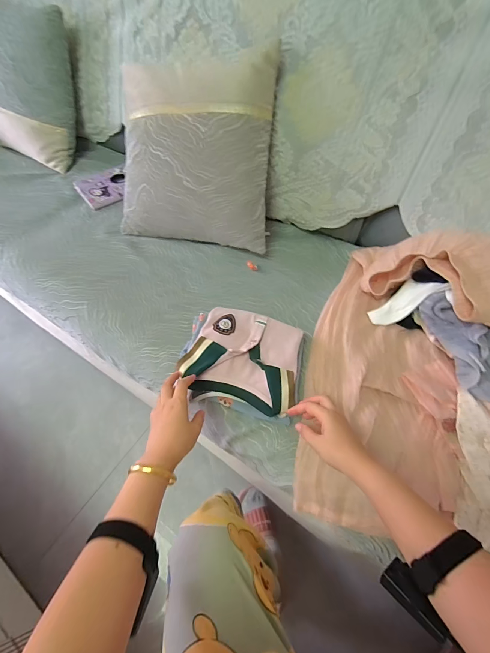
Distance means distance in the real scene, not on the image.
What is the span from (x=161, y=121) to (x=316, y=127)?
0.366 metres

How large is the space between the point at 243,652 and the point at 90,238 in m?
0.933

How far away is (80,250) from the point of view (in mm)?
845

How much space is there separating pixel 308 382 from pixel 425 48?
2.170 ft

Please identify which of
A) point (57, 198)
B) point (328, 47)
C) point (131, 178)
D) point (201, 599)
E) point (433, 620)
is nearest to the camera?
point (433, 620)

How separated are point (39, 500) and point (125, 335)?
0.593 meters

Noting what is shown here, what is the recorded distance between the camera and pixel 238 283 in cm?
75.1

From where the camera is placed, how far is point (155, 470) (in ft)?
1.269

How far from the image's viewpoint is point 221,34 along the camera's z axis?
2.330 ft

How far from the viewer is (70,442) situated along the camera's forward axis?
951 millimetres

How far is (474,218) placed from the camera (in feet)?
2.045

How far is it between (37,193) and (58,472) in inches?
34.75

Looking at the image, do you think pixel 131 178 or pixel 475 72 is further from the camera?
pixel 131 178

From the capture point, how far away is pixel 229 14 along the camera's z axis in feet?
2.237

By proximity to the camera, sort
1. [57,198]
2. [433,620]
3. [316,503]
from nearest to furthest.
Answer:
[433,620] → [316,503] → [57,198]

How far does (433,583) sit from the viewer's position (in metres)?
0.294

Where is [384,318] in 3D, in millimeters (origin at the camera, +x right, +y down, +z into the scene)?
(307, -19, 662)

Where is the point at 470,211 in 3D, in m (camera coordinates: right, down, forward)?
(0.469, -0.240, 0.622)

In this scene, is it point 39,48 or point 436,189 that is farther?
point 39,48

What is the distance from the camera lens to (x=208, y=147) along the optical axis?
2.237 ft

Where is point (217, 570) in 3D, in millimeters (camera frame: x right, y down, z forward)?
(-35, 316, 388)

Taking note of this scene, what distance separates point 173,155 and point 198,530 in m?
0.765

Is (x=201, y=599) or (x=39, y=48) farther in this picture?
(x=39, y=48)
